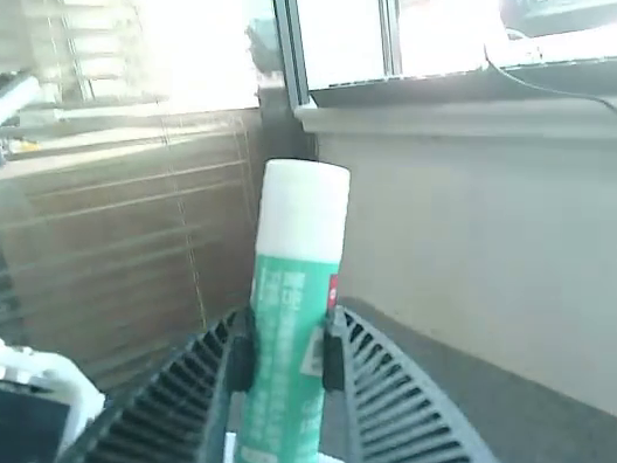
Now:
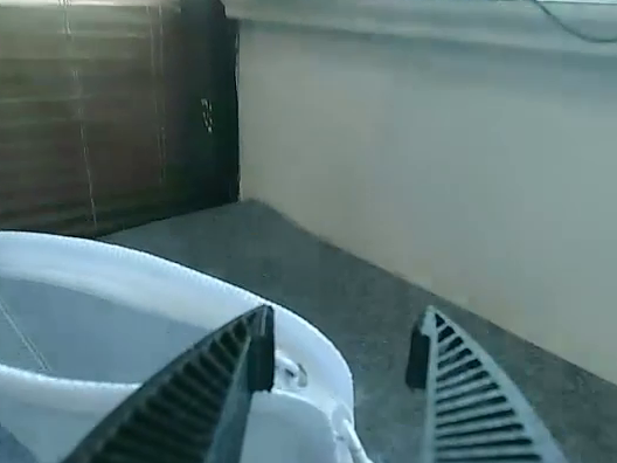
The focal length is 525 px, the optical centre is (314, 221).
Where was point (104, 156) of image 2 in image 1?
[207, 265]
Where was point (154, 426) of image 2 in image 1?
on the gripper
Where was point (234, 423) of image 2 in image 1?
on the gripper
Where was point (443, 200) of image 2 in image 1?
[534, 283]
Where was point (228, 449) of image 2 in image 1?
on the gripper
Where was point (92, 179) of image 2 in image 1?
[198, 287]
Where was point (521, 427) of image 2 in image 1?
on the gripper
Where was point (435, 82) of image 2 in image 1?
[509, 172]
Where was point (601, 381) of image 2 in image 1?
out of view
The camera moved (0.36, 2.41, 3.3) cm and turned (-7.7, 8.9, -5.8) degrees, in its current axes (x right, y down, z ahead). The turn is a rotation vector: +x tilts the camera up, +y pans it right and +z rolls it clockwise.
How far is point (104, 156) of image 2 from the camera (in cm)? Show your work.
Same point in image 1: (207, 265)
Lens distortion: small
Corrected for the turn = (207, 265) rotated by (7.7, -8.9, 5.8) degrees = (118, 179)
Parallax in y = 179 - 156 = 23 px
Pixels from centre = 179 - 221 = -42 px
Depth = (focal length × move down - pixels from centre × move ahead) / parallax = (525 × 2.41 - (-42) × 3.3) / 23 = (1265.25 - (-138.6)) / 23 = 1403.85 / 23 = 61.0 cm
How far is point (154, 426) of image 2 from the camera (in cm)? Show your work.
Same point in image 1: it moves with the camera, so can't triangulate
Estimated depth ≈ 8.7 cm
